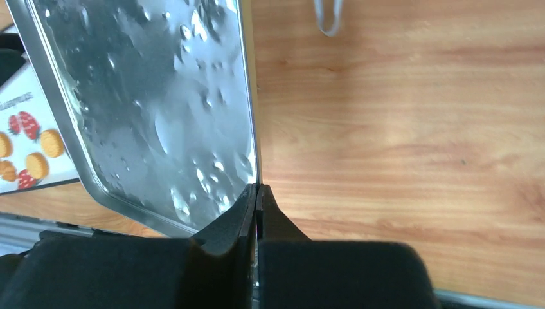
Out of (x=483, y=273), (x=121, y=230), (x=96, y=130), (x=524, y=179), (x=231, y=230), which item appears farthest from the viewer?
(x=121, y=230)

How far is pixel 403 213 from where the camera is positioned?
0.307 metres

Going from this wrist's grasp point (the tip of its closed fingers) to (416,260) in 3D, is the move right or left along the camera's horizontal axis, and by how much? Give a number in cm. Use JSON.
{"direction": "right", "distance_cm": 2.3}

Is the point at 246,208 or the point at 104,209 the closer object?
the point at 246,208

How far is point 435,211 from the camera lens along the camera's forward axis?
0.295 m

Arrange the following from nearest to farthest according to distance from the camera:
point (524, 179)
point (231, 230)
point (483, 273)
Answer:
point (231, 230) → point (524, 179) → point (483, 273)

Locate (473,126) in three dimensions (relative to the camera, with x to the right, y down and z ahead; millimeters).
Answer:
(197, -26, 265)

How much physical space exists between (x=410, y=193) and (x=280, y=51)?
0.700ft

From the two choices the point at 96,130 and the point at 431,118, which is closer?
the point at 96,130

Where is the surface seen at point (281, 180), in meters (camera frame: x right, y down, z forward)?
(0.015, 0.035, 0.350)

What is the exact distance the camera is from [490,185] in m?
0.272

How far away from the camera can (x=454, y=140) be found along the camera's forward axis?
273mm

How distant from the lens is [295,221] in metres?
0.357

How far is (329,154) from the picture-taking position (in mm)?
321

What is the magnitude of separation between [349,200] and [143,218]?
0.725ft

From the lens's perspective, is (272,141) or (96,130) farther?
(272,141)

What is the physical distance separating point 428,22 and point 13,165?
0.728 meters

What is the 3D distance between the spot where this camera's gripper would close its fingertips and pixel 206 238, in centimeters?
7.5

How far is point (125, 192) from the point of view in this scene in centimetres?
25.0

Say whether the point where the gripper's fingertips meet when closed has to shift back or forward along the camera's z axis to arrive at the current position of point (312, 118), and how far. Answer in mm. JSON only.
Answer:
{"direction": "forward", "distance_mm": 169}

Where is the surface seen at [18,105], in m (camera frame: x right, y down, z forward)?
(-0.458, -0.086, 0.498)

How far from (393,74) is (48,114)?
546 millimetres

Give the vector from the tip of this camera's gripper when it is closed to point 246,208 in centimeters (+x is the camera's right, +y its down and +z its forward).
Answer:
(-0.3, 0.1, -4.6)

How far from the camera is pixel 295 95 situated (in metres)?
0.319

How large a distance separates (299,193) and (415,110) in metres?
0.160

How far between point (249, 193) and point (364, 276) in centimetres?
9.4

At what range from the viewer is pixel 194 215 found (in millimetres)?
212
